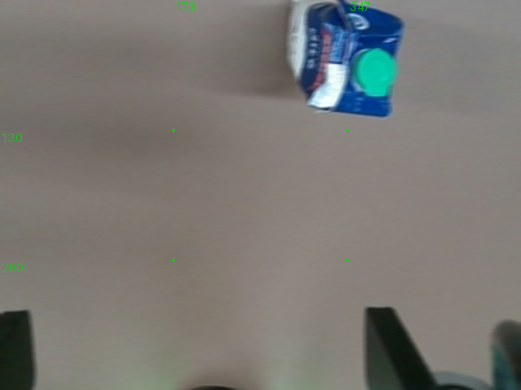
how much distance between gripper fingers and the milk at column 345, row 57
28.6 cm
